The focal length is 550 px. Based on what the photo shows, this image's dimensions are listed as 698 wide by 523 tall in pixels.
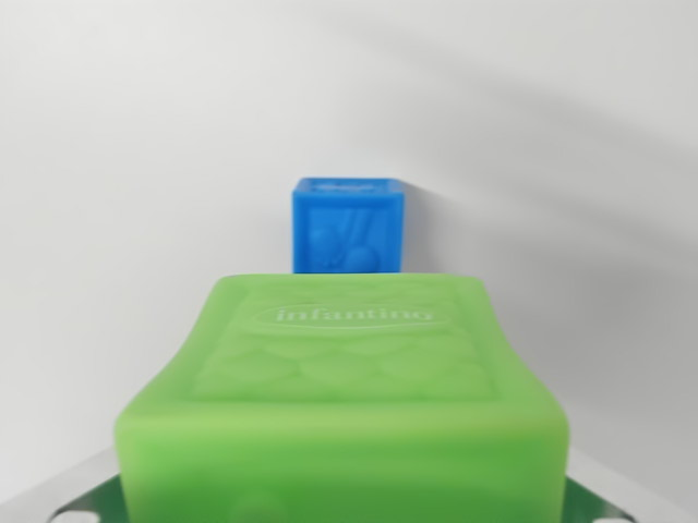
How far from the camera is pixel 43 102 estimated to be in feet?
0.963

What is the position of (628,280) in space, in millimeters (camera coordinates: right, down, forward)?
(157, 10, 322)

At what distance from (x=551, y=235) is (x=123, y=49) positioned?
0.251 m

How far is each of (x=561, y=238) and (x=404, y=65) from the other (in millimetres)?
130

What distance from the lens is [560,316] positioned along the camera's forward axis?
0.328 metres

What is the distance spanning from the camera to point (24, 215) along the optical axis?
1.016 feet

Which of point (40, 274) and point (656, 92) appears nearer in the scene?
point (656, 92)

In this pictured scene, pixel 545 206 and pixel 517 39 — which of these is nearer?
pixel 517 39

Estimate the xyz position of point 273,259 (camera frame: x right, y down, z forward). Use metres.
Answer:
(-0.049, -0.002, 0.318)

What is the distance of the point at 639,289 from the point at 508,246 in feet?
0.268

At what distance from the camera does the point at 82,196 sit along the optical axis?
307mm

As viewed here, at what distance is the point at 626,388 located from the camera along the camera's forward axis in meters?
0.340

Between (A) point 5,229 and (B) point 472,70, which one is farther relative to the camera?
(A) point 5,229

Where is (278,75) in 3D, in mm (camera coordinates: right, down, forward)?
(-42, -99, 291)

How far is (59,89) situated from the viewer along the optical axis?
0.292m

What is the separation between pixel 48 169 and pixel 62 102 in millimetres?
37

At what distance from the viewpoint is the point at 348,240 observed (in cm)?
26.6

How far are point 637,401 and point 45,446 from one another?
14.55 inches

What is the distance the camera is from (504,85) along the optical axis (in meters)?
0.293

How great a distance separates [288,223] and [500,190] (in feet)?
0.393

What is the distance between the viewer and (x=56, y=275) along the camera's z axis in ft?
1.047
